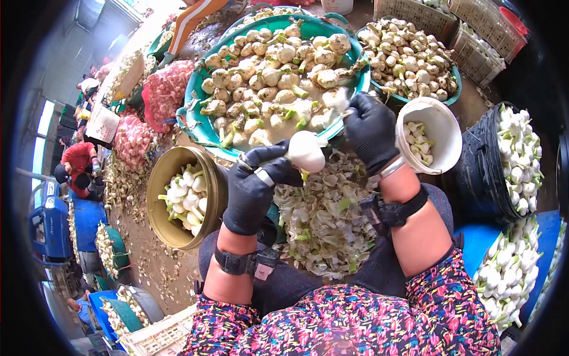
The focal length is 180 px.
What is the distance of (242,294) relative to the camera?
0.836ft

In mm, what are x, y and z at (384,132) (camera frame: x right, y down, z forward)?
(115, -57, 206)

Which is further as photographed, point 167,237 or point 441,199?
point 167,237

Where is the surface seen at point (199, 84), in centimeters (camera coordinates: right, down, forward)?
(-31.7, -30.8, 49.4)

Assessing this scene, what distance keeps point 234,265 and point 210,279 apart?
63mm

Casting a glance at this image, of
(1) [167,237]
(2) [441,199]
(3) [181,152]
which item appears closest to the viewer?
(2) [441,199]

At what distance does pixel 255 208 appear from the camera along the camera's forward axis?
0.779 ft

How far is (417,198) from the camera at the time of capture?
0.661ft

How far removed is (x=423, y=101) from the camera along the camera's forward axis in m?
0.483

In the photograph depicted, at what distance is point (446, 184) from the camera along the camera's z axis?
1.789ft

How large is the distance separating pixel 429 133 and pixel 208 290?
891 millimetres

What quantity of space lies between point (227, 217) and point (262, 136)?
0.251 m

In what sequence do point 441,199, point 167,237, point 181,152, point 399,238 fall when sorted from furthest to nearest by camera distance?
point 181,152
point 167,237
point 441,199
point 399,238

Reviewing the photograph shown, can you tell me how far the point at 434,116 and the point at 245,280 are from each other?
31.02 inches

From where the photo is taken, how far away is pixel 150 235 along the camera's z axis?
33.97 inches

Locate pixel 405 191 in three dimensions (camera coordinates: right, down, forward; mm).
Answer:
(141, 18, 201)

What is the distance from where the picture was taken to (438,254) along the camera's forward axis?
0.178 m

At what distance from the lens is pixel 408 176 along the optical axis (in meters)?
0.207

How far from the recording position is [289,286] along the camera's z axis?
362 mm

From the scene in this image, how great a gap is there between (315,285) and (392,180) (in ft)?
1.082

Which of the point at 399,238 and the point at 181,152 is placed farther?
the point at 181,152

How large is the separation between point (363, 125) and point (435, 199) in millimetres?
190

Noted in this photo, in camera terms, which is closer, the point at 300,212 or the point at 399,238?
the point at 399,238
